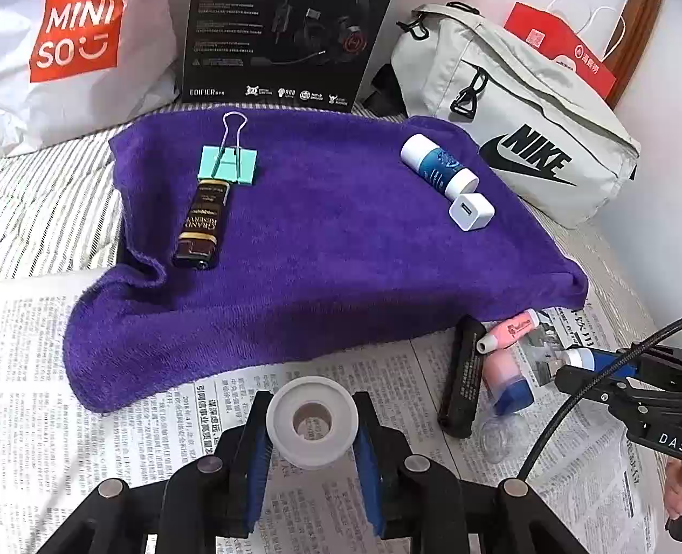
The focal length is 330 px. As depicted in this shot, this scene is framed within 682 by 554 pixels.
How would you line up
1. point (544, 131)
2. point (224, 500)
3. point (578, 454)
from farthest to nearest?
point (544, 131), point (578, 454), point (224, 500)

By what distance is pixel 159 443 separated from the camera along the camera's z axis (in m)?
0.116

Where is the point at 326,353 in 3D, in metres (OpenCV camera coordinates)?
(-0.007, 0.039, 0.167)

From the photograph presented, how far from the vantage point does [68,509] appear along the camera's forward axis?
7.8 cm

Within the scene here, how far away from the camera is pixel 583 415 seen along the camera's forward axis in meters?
0.193

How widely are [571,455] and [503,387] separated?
3.77 inches

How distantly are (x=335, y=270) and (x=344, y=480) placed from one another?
121 mm

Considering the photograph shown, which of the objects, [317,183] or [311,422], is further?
[317,183]

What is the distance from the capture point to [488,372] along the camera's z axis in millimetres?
173

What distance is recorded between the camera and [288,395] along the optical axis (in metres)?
0.096

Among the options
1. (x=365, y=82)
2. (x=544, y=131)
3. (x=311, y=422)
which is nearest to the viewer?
(x=311, y=422)

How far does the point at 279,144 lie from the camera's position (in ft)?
0.902

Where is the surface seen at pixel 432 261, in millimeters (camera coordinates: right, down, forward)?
(67, -12, 237)

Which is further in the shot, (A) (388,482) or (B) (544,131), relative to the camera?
(B) (544,131)

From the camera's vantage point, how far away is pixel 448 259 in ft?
0.805

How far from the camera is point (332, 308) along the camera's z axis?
0.480 feet

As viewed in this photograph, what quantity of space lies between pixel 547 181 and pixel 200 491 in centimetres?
45.8

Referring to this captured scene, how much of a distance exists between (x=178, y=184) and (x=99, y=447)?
18.4cm

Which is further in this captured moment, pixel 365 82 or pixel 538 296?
pixel 365 82

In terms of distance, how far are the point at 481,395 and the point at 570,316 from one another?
0.545ft

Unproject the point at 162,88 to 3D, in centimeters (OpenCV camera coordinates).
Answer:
(-18.6, -21.5, 28.1)

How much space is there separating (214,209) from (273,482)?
0.160 metres

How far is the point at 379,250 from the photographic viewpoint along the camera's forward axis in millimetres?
227
